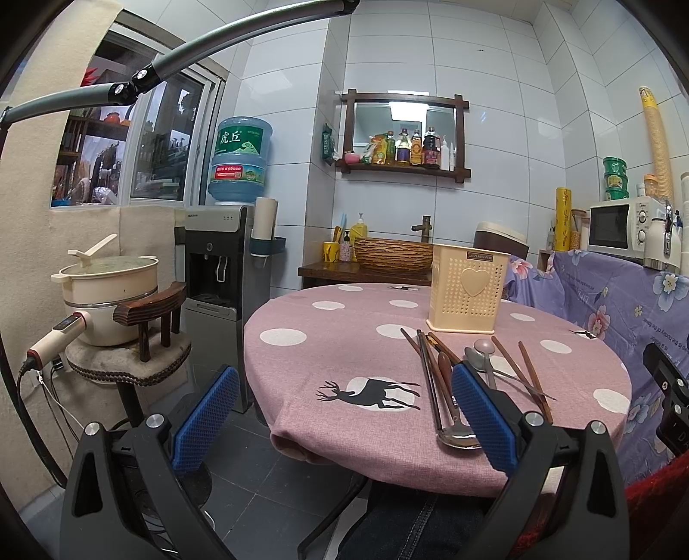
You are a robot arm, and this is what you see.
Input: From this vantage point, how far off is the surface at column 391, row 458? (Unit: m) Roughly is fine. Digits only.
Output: 0.17
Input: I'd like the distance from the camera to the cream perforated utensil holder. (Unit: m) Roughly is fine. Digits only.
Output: 0.44
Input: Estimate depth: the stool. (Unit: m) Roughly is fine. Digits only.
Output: 0.41
